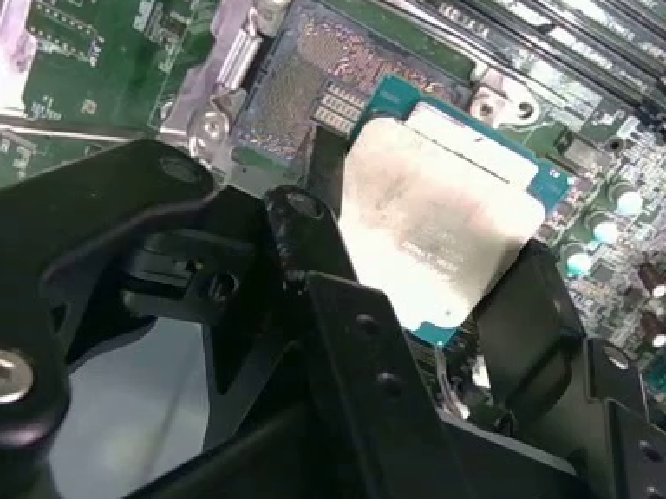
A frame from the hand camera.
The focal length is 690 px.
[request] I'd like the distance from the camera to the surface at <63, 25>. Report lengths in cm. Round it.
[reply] About 21 cm
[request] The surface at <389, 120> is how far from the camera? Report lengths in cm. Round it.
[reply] About 13 cm
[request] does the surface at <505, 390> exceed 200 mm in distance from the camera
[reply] No
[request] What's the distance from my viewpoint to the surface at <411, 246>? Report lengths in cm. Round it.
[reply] About 15 cm
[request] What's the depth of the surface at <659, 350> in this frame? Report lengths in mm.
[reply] About 253 mm
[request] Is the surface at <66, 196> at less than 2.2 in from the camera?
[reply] No
